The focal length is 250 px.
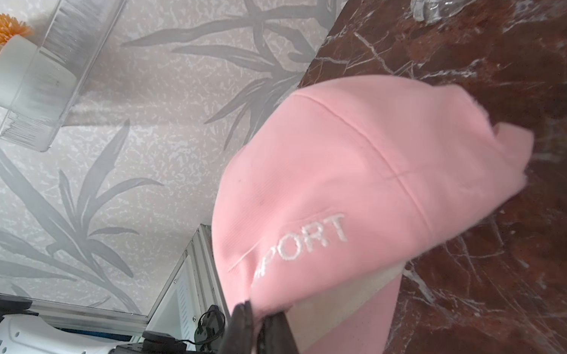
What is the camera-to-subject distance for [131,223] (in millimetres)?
548

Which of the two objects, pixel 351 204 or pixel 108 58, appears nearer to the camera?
pixel 351 204

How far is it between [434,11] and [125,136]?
1.746 feet

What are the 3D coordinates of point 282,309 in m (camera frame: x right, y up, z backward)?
(-0.001, -0.039, -0.082)

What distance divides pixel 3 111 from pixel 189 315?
47.1cm

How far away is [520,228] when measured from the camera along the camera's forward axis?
0.207 meters

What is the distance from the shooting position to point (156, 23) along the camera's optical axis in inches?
16.96

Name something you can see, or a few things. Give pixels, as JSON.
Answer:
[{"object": "pink baseball cap", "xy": [353, 184]}]

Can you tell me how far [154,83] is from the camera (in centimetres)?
46.5

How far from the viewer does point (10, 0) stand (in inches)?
13.25

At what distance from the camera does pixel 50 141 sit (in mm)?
339

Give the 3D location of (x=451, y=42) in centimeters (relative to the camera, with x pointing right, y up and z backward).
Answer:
(18.5, 14.1, -30.2)

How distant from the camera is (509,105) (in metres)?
0.240

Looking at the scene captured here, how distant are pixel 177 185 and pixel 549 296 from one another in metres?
0.560

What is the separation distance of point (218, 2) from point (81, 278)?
63.5 centimetres

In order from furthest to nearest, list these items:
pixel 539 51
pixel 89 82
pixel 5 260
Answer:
1. pixel 5 260
2. pixel 89 82
3. pixel 539 51

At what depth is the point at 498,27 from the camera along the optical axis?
0.888 feet

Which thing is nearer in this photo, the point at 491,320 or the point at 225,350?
the point at 225,350
